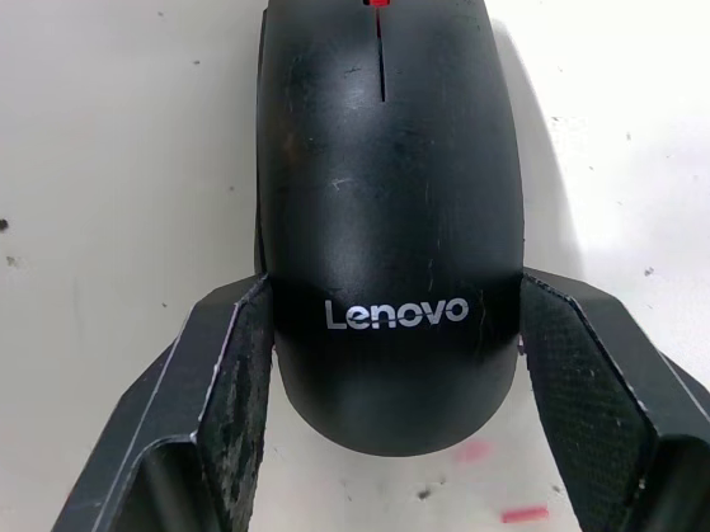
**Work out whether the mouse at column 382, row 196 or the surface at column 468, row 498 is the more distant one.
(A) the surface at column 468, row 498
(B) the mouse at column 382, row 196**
A

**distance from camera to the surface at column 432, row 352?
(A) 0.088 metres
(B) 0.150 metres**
A

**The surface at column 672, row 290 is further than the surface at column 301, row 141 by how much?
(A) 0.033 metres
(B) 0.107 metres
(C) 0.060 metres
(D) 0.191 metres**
A

